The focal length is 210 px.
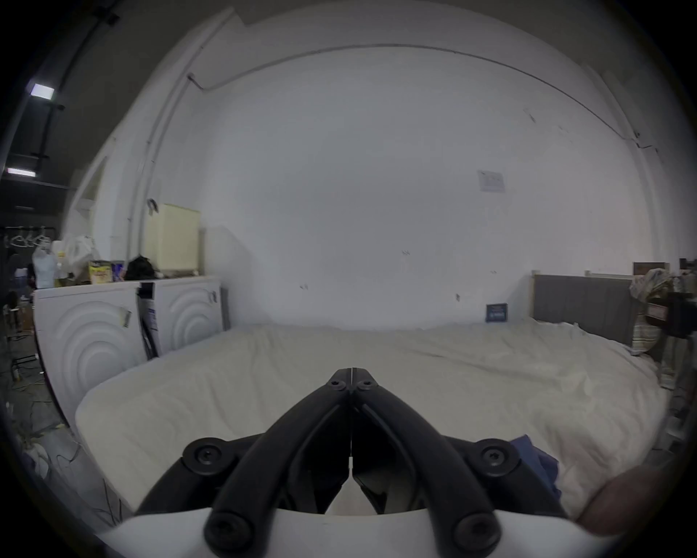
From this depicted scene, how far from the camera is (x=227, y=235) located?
1369 millimetres

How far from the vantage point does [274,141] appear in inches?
51.12

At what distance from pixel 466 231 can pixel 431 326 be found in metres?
0.640

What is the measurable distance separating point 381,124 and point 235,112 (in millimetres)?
1409

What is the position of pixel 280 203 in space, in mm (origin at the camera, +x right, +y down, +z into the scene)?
(-472, -521, 1304)

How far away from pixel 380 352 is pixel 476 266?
0.855m

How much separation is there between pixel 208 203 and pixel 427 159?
1708 mm

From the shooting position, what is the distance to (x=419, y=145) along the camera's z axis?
1.170 metres

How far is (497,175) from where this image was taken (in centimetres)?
110.0

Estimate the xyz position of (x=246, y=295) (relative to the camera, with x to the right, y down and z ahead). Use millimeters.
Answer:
(-731, 110, 1360)

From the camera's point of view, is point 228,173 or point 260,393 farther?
point 228,173

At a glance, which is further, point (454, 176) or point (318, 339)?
point (454, 176)

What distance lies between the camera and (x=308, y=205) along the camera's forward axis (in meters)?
1.279

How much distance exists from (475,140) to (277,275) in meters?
1.743

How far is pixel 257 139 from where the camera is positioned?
131.6 centimetres

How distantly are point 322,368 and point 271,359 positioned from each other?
8.53 inches

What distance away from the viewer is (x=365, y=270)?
1248mm

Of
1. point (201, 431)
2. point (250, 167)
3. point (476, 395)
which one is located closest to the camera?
point (201, 431)

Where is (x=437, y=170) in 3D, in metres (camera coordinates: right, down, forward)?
(0.584, -0.718, 1.165)

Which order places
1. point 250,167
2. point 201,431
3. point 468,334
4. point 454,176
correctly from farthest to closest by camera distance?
point 250,167
point 454,176
point 468,334
point 201,431

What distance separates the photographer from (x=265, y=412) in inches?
16.45

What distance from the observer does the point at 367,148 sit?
1.216 m

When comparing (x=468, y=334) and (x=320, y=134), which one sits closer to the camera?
(x=468, y=334)
